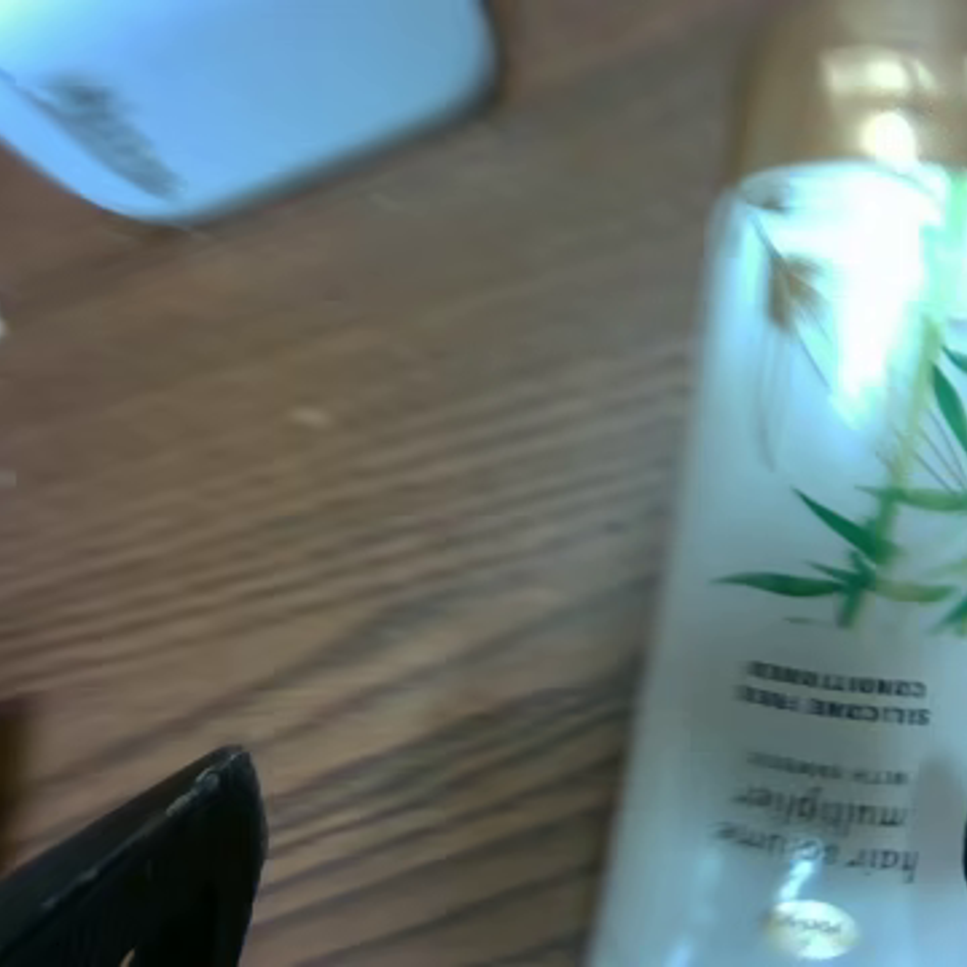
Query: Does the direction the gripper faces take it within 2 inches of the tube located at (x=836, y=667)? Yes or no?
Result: Yes
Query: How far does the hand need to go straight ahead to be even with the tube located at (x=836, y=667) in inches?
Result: The tube located at (x=836, y=667): 0.8 inches.
